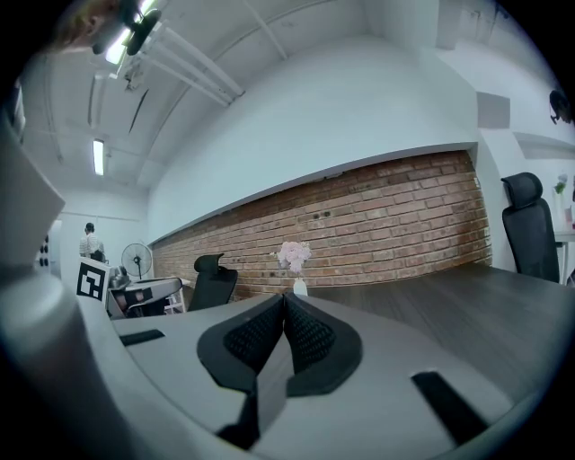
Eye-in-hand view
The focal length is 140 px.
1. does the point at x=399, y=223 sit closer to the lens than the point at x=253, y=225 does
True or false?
true
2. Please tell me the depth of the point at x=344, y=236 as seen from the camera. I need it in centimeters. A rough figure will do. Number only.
76
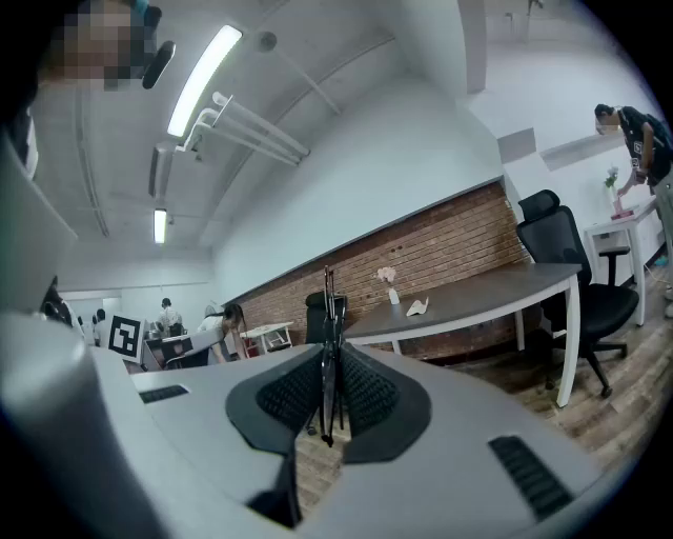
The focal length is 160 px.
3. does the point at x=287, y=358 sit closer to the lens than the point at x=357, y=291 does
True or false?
true
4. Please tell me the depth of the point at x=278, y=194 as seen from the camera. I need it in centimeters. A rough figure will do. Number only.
220
